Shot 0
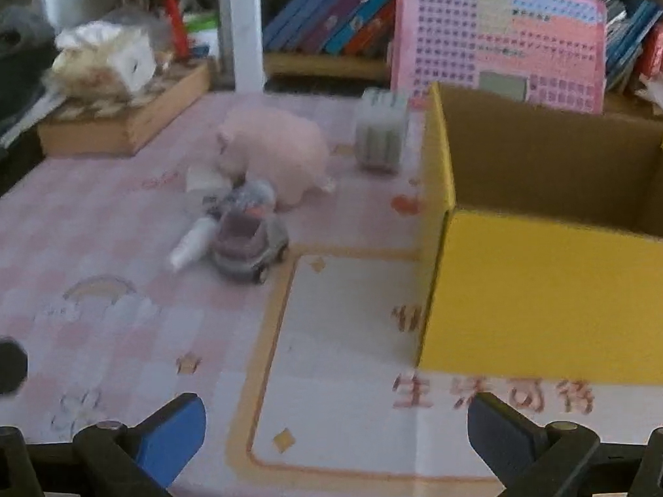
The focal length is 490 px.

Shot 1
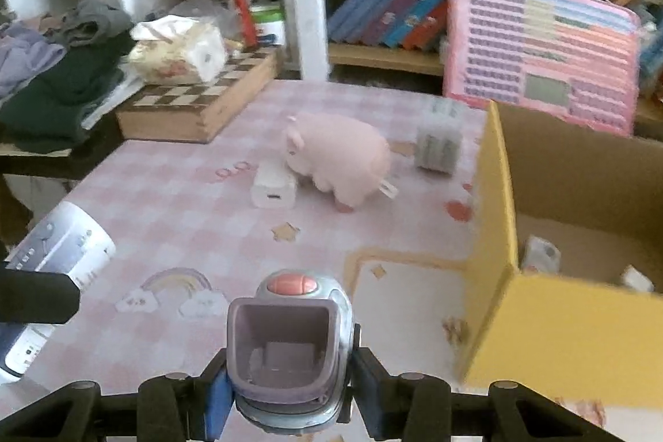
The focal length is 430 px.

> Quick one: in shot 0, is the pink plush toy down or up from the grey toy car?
up
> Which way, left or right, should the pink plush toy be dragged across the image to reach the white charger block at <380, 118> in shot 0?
right
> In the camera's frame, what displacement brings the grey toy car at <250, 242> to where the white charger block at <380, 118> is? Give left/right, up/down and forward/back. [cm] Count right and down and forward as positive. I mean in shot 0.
(10.5, -12.8, 10.5)
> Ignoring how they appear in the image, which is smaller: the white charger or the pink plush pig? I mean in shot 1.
white charger
